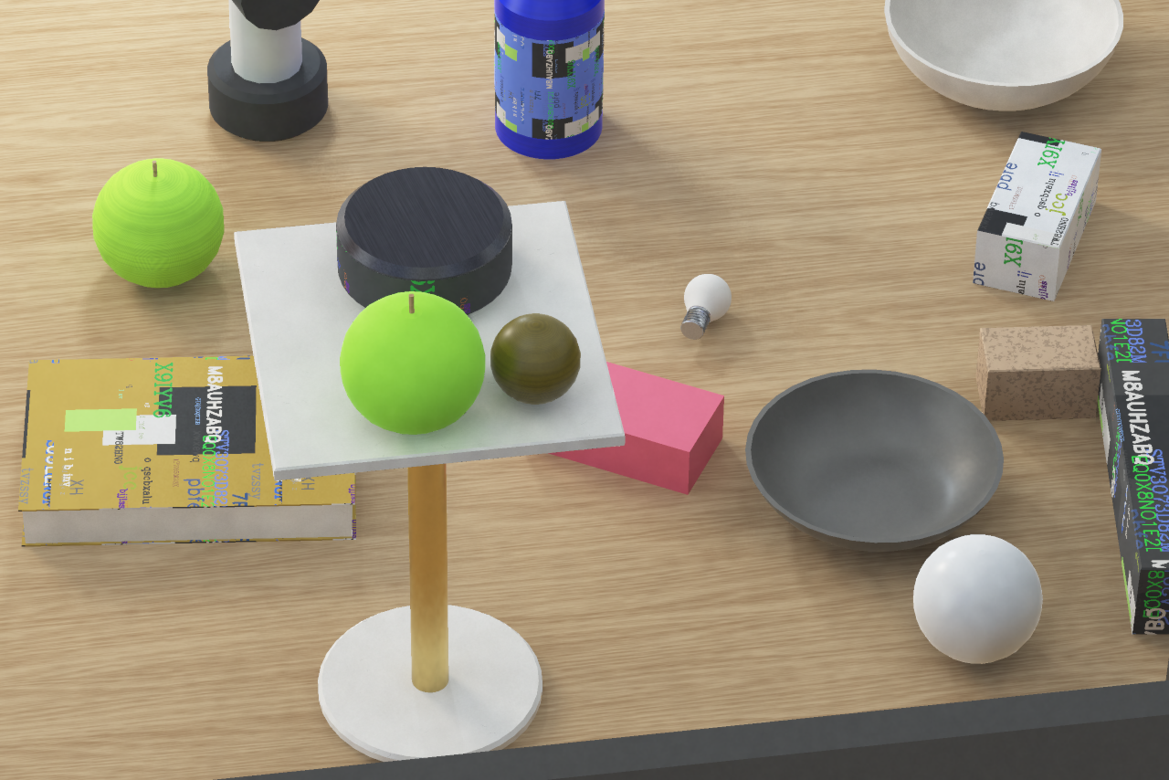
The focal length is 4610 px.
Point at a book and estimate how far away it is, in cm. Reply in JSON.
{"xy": [163, 458], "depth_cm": 247.0}
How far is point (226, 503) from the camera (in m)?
2.444
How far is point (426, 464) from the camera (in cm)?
215.4
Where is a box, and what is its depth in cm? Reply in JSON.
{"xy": [1037, 216], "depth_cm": 261.1}
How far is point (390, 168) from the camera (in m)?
2.701
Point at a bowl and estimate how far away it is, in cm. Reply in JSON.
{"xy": [874, 458], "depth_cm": 251.0}
